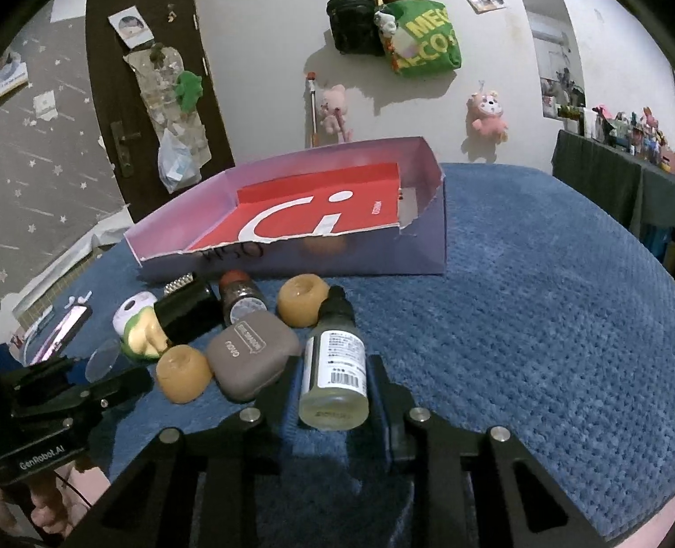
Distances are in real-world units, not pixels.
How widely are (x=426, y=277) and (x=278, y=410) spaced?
13.8 cm

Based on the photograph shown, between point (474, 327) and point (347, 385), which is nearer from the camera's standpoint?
point (347, 385)

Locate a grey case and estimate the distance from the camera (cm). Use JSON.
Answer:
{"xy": [255, 357], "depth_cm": 12.5}

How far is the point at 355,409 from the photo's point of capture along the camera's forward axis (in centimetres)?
9.4

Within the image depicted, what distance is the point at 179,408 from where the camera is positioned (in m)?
0.123

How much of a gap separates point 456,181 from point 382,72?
3.558 feet

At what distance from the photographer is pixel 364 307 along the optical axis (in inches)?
6.59

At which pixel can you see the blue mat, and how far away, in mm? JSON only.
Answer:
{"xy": [531, 320], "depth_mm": 127}

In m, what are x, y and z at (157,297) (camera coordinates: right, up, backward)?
(-0.186, -0.021, -0.237)

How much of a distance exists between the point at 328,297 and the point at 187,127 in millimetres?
1396

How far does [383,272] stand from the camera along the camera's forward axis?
0.189 metres

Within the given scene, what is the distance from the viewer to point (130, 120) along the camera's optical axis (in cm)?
76.8

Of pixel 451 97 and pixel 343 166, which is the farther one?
pixel 451 97

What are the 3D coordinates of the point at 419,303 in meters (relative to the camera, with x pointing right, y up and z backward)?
(0.050, -0.018, -0.160)

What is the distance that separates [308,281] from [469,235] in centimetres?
14.7

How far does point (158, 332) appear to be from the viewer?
0.483 ft

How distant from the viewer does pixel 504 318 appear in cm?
13.4

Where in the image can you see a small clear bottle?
(334, 368)

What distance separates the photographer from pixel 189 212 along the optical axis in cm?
33.3

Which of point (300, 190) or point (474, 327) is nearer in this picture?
point (474, 327)
